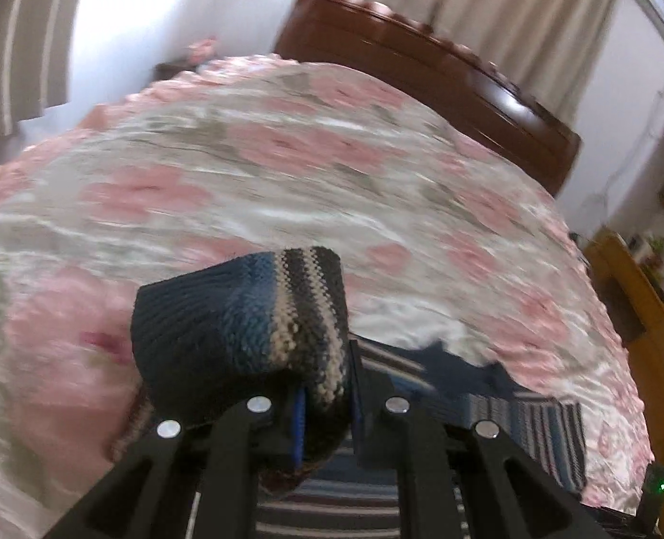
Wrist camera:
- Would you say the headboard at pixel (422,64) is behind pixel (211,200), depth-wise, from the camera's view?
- Yes
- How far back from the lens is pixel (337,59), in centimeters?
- Approximately 113.2 cm
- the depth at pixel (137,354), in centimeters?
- Approximately 11.5 cm
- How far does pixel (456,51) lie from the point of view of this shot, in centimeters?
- Approximately 107.5 cm
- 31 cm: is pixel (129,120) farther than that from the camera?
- Yes
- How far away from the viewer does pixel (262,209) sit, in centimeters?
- Approximately 39.7 cm
